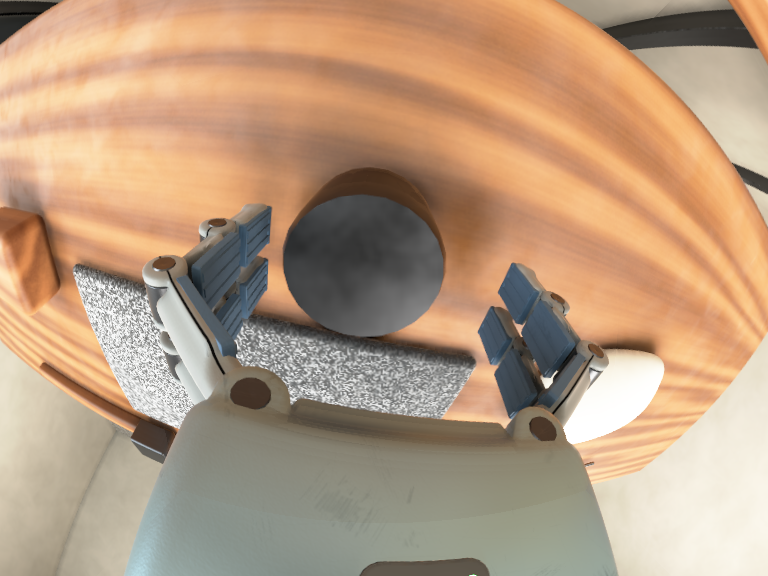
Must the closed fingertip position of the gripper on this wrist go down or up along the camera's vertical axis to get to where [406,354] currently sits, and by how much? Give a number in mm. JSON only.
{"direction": "down", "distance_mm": 51}

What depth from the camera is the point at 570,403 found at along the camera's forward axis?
0.232 ft

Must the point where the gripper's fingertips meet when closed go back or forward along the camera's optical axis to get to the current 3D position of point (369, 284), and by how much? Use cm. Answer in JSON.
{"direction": "back", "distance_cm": 2.6}

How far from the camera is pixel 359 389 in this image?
0.217 metres

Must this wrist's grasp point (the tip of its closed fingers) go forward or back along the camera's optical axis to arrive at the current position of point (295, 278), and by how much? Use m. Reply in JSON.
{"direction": "back", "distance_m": 0.027}

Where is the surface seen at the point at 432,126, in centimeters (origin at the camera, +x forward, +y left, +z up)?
(13.2, -2.4, 8.0)

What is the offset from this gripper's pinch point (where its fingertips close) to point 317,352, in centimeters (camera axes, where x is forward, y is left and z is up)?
(4.8, 4.6, -5.0)

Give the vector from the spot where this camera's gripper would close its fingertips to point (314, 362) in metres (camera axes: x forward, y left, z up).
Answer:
(0.053, 0.050, -0.059)

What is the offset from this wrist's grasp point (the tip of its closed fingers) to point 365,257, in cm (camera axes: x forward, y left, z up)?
(-3.3, 0.8, 0.5)

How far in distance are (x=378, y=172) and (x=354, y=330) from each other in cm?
7.5

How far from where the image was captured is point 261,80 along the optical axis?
0.117 m

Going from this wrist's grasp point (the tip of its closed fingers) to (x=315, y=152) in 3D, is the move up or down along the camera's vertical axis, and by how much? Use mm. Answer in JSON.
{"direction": "up", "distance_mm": 63}

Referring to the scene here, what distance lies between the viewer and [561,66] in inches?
4.24

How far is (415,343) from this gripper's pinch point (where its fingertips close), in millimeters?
76

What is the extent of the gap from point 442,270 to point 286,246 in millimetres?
63

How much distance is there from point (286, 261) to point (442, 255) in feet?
0.205

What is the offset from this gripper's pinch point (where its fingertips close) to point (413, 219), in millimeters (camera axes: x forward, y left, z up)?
(-41, -10, 19)

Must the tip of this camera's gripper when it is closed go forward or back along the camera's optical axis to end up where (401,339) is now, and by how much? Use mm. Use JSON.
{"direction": "forward", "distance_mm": 56}

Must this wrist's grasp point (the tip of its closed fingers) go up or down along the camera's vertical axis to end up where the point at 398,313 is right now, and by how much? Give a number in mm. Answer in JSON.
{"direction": "down", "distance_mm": 18}

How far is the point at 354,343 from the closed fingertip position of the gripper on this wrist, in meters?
0.066
